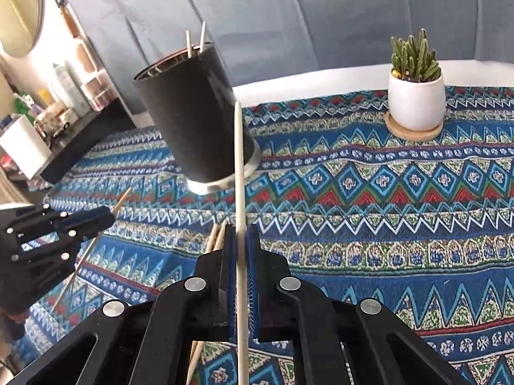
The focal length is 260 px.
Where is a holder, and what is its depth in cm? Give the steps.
Position in the image: (193, 123)
Edge pixels: (161, 135), (234, 94)
Apparent size = √((234 − 161)² + (135 − 94)²) = 84 px
Real size ≈ 9.8 cm
Depth = focal length × real size ÷ apparent size = 260 × 9.8 ÷ 84 = 30.3 cm
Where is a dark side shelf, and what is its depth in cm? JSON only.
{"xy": [74, 144], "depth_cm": 62.7}
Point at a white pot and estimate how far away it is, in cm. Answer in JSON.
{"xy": [415, 97], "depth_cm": 23.3}
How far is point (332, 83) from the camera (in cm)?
48.4
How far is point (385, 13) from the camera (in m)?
0.349
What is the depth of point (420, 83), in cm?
23.3
